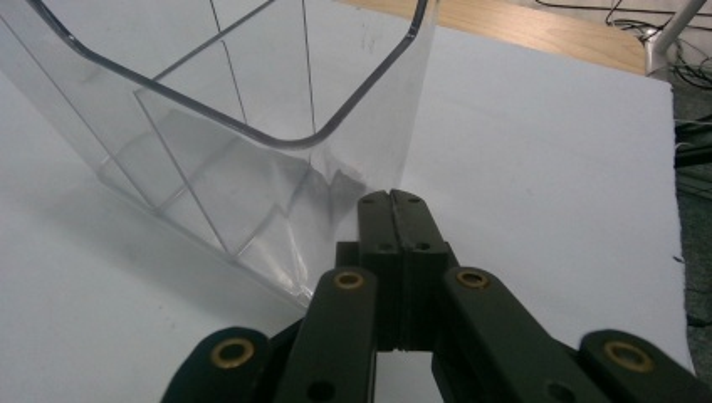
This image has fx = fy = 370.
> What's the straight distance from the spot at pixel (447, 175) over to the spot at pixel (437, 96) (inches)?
2.2 inches
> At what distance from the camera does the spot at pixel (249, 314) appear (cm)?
Its depth is about 12.9 centimetres.
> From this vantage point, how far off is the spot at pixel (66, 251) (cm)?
14.3 centimetres, roughly.
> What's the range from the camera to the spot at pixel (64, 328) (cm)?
Maybe 12.6 centimetres.
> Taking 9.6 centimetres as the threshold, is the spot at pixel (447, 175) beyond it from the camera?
Yes.
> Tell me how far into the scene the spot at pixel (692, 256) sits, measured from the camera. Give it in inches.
Roughly 33.6 inches.
